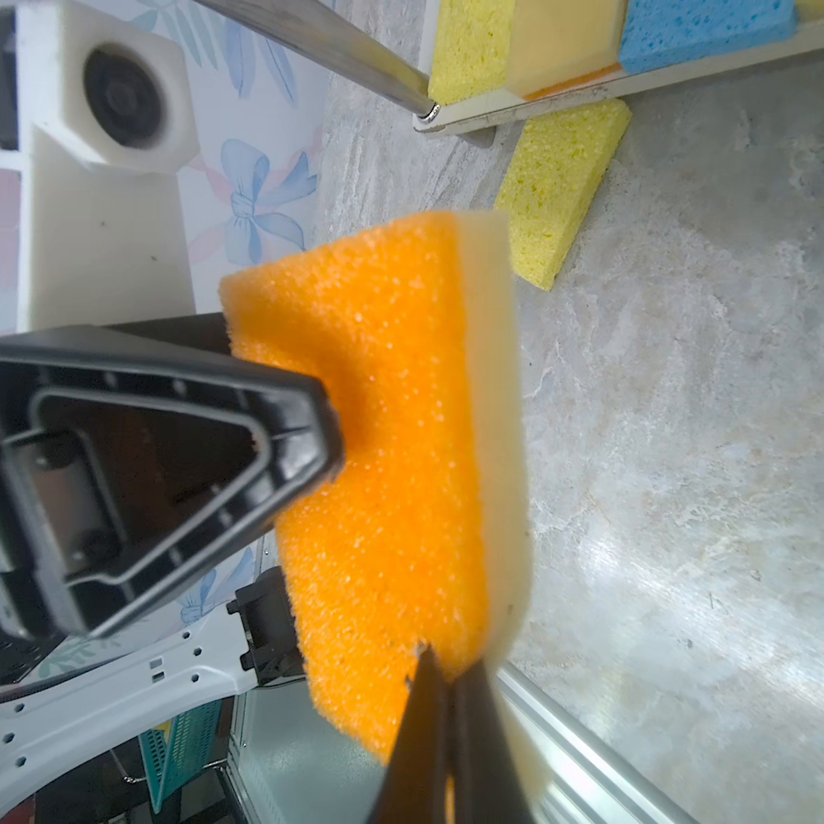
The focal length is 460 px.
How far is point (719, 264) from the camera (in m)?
0.274
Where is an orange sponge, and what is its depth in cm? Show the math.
Pixel: (382, 313)
Endpoints: (357, 234), (456, 675)
Apparent size = sqrt((456 - 357)^2 + (675 - 234)^2) = 452 px
Real size: about 7.2 cm
Depth = focal length * real size / apparent size = 460 * 7.2 / 452 = 7.3 cm
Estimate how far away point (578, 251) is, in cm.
34.1
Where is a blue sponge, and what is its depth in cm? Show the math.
Pixel: (671, 29)
Endpoints: (622, 36), (790, 36)
Apparent size = 790 - 622 = 168 px
Real size: about 7.2 cm
Depth = focal length * real size / apparent size = 460 * 7.2 / 168 = 19.7 cm
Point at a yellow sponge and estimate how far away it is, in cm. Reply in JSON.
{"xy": [570, 141], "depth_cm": 32.6}
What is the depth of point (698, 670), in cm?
28.4
